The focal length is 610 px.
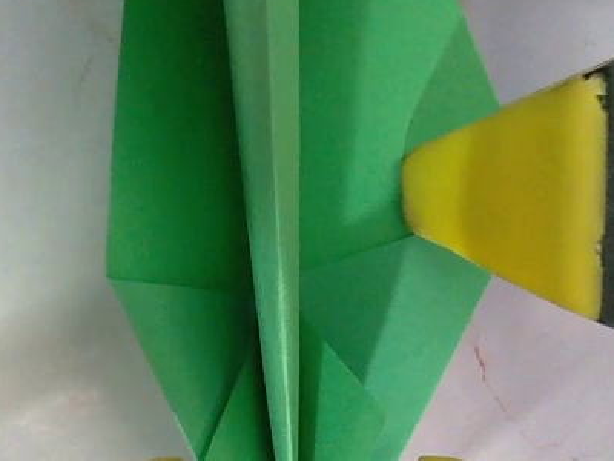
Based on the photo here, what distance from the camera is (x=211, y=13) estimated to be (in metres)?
0.108

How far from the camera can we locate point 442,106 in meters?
0.116

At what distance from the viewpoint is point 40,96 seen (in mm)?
101

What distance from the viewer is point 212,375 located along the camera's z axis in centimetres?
10.7

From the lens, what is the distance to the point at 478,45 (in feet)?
0.531

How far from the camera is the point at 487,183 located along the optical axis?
0.097 m

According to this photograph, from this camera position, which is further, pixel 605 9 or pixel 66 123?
pixel 605 9

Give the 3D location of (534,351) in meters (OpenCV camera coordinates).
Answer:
(0.077, 0.041, 0.204)

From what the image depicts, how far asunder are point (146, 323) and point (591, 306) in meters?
0.073

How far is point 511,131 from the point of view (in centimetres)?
9.2

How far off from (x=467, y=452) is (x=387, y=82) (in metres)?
0.130

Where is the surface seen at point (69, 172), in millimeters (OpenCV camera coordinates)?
(-42, -10, 105)

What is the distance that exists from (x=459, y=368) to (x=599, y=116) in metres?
0.113

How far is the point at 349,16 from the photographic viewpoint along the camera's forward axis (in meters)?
0.110

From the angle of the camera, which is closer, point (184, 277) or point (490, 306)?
point (184, 277)

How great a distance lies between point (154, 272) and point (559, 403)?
17.4 cm
